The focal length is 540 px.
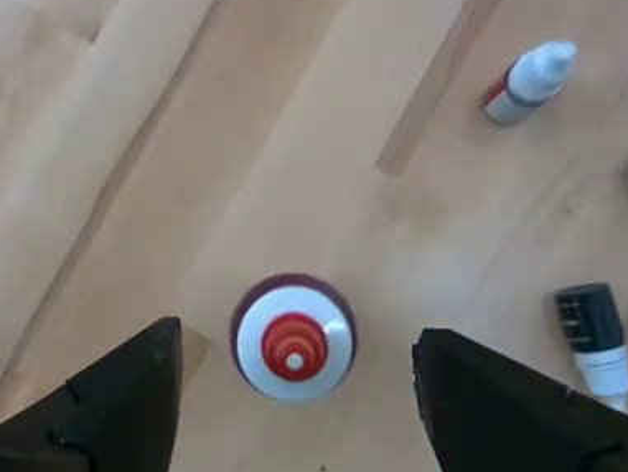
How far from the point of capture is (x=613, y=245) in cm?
22.7

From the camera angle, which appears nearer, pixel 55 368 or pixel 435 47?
pixel 55 368

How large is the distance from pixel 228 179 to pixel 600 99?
156 millimetres

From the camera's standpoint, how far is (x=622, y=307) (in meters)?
0.225

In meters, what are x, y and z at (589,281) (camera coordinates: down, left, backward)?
(0.018, -0.109, -0.225)

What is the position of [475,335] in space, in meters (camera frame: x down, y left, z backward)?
(0.040, -0.064, -0.221)

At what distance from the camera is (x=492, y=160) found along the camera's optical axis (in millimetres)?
228

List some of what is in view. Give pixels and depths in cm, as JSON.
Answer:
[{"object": "red-topped food coloring bottle", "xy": [290, 340], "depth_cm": 11.9}]

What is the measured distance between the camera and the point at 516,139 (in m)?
0.229

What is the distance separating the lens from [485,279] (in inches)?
8.78

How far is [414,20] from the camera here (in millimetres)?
232

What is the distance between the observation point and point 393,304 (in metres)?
0.220

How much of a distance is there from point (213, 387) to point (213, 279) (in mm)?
44

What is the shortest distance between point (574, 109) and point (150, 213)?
180mm

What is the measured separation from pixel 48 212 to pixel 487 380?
0.196 metres

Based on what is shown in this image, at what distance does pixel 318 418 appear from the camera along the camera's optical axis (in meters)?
0.214
